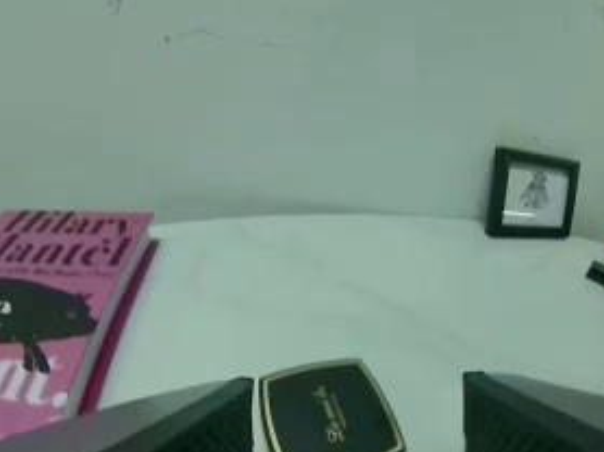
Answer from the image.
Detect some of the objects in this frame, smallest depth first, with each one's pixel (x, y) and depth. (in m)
- black picture frame: [505, 159], 0.386 m
- small black object: [533, 196], 0.411 m

